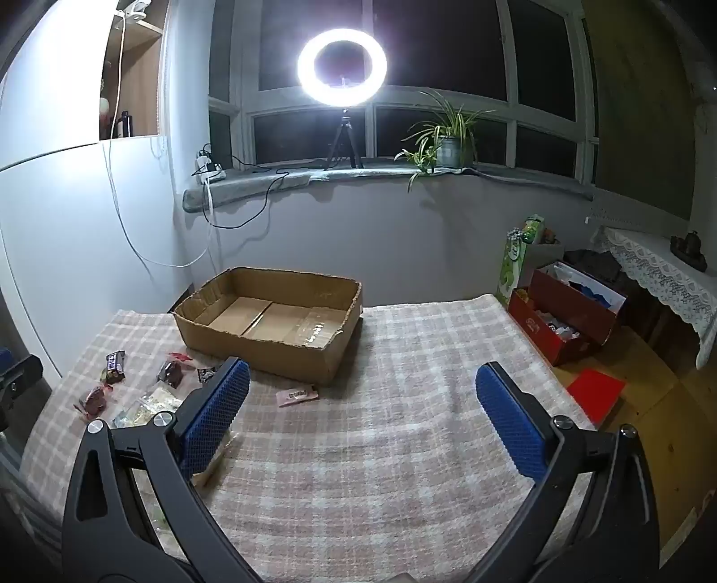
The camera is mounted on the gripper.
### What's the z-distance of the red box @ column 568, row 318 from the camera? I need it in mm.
I'd estimate 635 mm.

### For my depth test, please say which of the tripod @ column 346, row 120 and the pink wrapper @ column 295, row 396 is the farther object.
My answer is the tripod.

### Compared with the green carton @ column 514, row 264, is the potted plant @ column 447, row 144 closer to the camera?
yep

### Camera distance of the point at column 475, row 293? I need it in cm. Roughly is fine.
It's roughly 96 cm from the lens.

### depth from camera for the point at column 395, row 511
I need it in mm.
175 mm.

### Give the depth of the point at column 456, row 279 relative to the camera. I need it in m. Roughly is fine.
Roughly 0.93 m.

